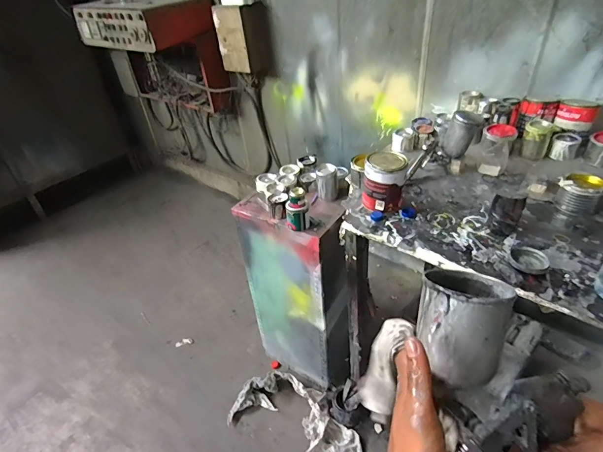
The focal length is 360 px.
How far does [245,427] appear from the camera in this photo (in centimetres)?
147.7

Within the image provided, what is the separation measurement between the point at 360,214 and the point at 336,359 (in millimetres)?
803

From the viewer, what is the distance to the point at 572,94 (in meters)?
1.219

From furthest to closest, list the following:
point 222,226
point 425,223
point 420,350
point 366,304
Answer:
point 222,226 > point 366,304 > point 425,223 > point 420,350

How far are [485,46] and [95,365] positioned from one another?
219.8cm

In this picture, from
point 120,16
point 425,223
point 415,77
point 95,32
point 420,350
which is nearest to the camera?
point 420,350

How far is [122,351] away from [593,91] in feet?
7.413

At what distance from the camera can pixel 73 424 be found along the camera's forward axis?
1.560m

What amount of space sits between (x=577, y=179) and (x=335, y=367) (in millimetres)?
1094

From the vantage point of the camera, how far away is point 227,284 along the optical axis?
7.112 feet

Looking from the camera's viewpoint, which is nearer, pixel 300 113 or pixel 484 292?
pixel 484 292

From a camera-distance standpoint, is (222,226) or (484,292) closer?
(484,292)

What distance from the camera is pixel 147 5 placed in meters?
1.727

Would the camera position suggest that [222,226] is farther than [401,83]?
Yes

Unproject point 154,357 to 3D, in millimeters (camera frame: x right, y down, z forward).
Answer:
(-730, 654, 1784)

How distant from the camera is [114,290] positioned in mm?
2232

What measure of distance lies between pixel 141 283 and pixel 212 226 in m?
0.632

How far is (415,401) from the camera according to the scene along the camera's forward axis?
273 millimetres

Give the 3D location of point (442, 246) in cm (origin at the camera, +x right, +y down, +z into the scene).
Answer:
(33.2, 4.9, 84.6)

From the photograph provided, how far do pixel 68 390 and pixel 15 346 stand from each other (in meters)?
0.511

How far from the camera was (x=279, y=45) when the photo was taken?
6.036 ft

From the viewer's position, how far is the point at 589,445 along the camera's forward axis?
315mm

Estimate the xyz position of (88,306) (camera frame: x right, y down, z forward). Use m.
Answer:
(-1.263, 0.481, 2.131)
